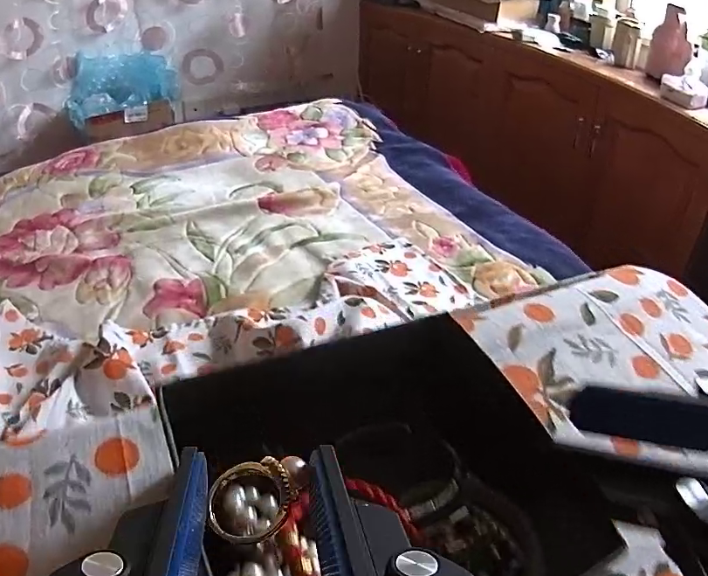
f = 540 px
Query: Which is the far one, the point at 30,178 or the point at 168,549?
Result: The point at 30,178.
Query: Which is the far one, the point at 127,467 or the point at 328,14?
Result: The point at 328,14.
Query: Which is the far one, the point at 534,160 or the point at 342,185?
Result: The point at 534,160.
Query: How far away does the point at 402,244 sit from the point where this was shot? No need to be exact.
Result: 91 cm.
